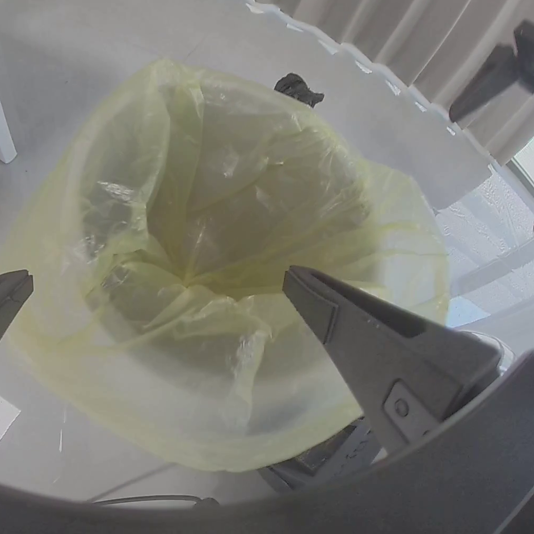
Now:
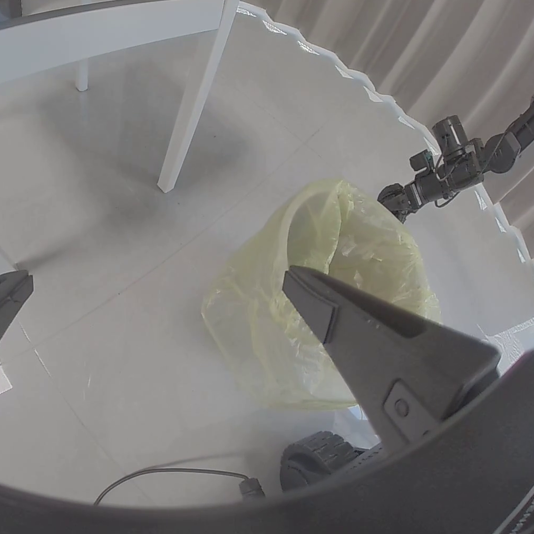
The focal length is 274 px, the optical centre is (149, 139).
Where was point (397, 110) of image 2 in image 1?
[284, 17]
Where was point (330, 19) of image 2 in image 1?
out of view
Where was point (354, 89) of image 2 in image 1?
[232, 5]
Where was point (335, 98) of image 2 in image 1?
[210, 16]
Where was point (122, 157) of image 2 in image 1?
out of view
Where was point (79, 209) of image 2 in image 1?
out of view
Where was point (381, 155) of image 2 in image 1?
[273, 61]
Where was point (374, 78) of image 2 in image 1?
out of view
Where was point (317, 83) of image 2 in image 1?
[188, 5]
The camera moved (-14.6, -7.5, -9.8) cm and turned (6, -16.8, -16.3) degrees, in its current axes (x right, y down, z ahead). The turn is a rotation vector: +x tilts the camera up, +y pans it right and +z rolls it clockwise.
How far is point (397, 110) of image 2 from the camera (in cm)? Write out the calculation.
Same point in image 1: (284, 17)
Lens distortion: too large to triangulate
Depth ≈ 99.4 cm
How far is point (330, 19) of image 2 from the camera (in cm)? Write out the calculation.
Same point in image 1: out of view, so can't triangulate
Depth ≈ 111.0 cm
